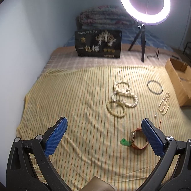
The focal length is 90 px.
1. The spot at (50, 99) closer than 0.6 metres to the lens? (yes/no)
Yes.
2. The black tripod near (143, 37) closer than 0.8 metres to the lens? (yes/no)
Yes.
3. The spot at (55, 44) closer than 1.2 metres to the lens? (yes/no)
Yes.
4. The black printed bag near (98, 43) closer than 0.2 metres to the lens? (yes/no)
No.
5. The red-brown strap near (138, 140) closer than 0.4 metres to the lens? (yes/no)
Yes.
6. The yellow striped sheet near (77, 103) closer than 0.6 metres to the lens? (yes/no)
Yes.
